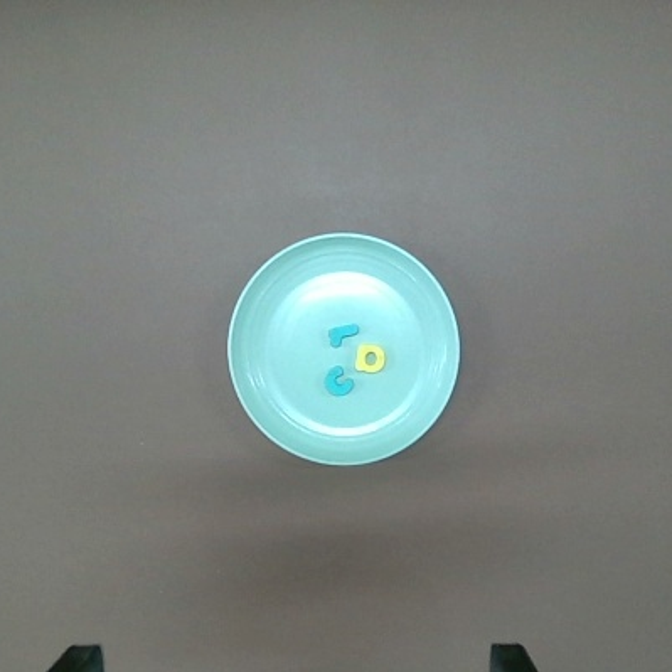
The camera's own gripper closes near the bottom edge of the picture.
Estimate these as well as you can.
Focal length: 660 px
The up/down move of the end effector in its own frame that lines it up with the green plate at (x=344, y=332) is 9.5 centimeters up.
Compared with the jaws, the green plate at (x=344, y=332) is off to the right.
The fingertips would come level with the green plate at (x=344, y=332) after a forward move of 41.5 centimeters.
